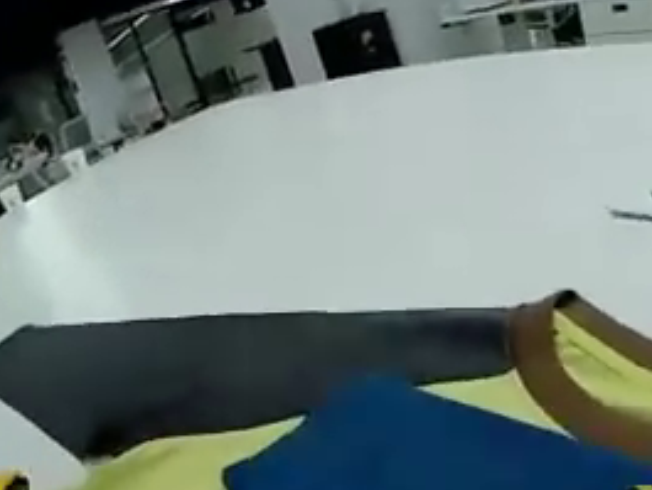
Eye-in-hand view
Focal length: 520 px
I'm trying to tell which is farther from the camera, the dark grey sleeve seen at (239, 358) or the white table seen at (535, 161).
Answer: white table
Tell me by how much the spot at (168, 289) is farther from the camera than the spot at (493, 304). I need it in meters.
Answer: 0.151
Compute the depth of the spot at (323, 247) in camera coordinates. I need it in meters.
Answer: 0.385
If I'm looking through this camera, how far away is the spot at (542, 323), in meters?
Answer: 0.217
What's the depth to the spot at (38, 114), in meters?
Answer: 5.016
For this image, determine the depth of the spot at (175, 198). I need it in meters.
Answer: 0.687
i need the depth for the spot at (473, 338)
I need it in meters.
Answer: 0.230
